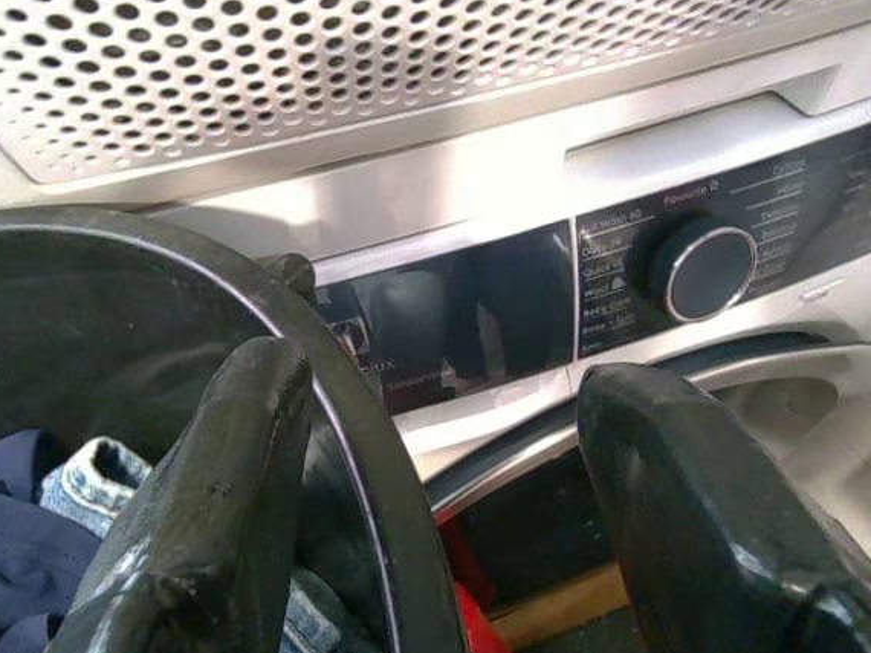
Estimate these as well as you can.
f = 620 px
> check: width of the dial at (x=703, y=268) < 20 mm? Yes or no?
No
